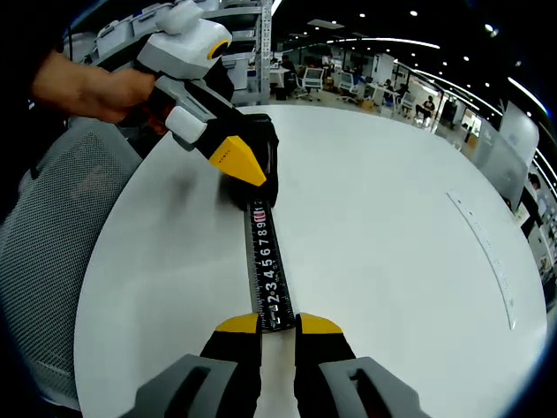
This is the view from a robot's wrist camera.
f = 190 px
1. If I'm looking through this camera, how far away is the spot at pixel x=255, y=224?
16.4 cm
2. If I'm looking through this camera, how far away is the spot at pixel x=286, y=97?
321.7 cm
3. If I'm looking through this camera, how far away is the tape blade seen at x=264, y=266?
13.5 cm
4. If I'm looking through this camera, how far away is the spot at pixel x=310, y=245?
16.7 cm
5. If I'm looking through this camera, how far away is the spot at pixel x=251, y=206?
18.0 cm
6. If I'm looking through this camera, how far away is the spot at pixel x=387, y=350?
9.7 cm
